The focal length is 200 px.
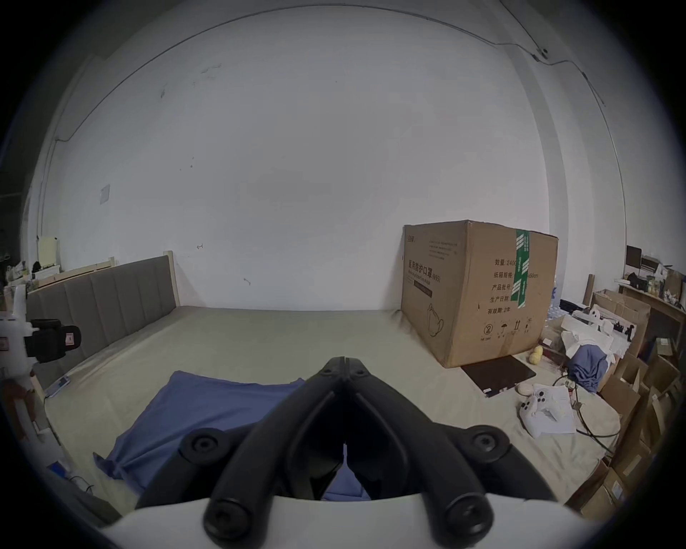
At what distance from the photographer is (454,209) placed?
3.587 ft

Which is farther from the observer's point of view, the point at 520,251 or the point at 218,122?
the point at 218,122

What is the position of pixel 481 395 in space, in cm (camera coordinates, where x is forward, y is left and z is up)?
(43.8, -41.0, -35.5)

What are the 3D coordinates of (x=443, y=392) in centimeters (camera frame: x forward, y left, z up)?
(48.6, -29.7, -34.4)

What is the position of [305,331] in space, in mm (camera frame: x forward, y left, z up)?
(900, 171, -258)

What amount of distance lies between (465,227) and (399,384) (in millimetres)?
509

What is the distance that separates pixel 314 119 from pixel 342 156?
0.300 meters

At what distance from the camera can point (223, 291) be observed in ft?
3.766

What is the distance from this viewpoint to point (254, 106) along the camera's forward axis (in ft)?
3.020

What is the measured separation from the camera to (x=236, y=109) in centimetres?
91.3

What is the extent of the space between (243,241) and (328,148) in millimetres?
728

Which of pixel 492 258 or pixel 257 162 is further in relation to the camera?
pixel 257 162

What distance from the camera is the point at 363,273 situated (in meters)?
1.159

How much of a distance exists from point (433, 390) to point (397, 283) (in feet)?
2.430

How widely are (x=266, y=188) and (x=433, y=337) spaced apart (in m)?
1.127

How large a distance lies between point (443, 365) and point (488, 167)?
1.295m

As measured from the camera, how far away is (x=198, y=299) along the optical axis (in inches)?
45.31

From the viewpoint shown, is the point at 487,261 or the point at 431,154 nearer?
the point at 487,261

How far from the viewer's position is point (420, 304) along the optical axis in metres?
0.889

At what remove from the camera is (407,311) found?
3.492ft

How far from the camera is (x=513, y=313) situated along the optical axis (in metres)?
0.563
